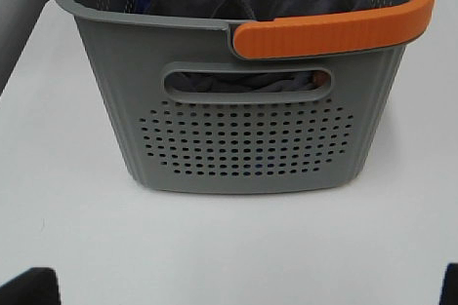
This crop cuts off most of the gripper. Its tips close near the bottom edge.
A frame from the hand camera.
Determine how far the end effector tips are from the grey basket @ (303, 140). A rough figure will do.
About 28 centimeters from the grey basket.
